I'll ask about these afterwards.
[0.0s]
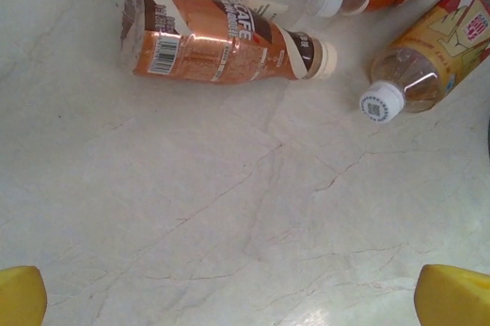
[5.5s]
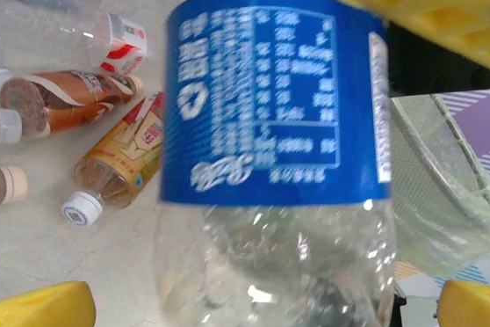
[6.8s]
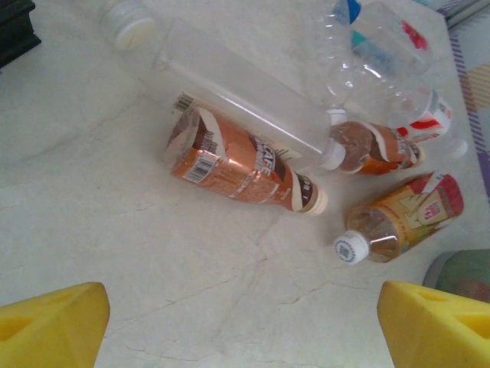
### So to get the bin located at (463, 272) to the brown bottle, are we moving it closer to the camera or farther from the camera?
closer

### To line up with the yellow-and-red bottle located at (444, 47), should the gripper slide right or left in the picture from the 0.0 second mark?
right

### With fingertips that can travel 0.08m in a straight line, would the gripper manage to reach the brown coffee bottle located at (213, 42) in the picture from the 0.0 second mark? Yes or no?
no

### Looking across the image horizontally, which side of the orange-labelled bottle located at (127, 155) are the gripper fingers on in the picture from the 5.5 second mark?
right

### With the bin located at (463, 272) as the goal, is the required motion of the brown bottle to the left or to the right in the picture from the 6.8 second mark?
right

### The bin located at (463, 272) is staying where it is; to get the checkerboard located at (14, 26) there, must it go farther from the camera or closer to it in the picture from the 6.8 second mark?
farther

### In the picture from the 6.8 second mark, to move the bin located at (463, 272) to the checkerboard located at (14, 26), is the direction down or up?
up

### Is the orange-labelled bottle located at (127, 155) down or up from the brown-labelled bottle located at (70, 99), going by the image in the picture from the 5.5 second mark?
down

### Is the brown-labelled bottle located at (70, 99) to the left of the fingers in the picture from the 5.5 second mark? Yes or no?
yes

